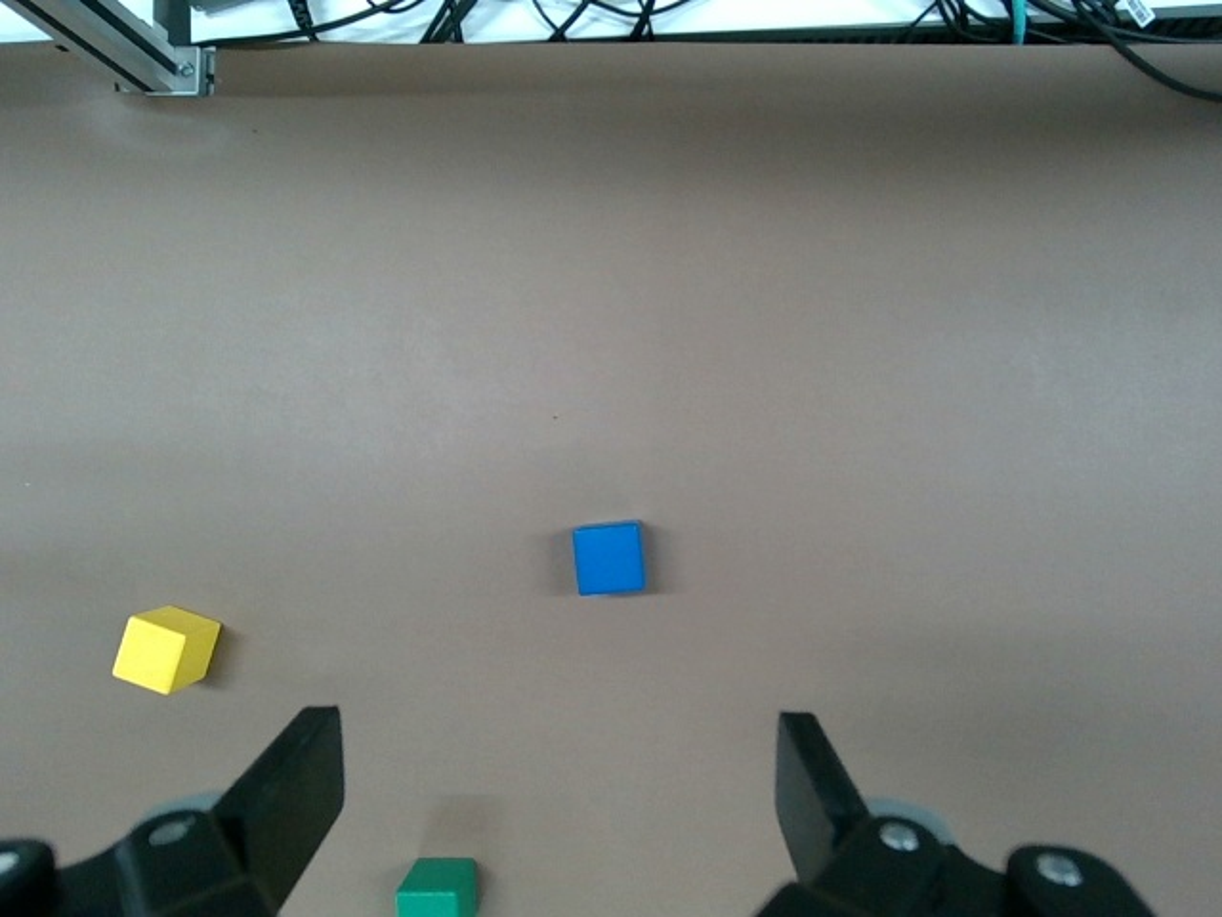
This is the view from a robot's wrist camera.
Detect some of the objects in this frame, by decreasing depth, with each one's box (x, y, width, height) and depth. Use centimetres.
- yellow cube: [113, 606, 108, 89]; 57.2 cm
- blue cube: [573, 522, 74, 74]; 54.9 cm

